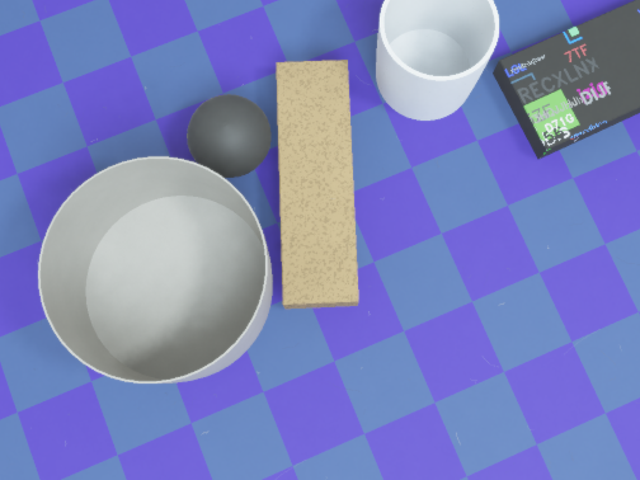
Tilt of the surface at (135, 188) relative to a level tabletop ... 88°
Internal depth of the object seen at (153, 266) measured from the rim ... 10cm
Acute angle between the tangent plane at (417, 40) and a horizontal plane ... 0°
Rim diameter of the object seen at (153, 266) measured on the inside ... 13cm
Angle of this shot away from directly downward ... 9°
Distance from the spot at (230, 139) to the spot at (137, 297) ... 13cm
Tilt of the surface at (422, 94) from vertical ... 1°
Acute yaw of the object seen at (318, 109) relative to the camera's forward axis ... 1°
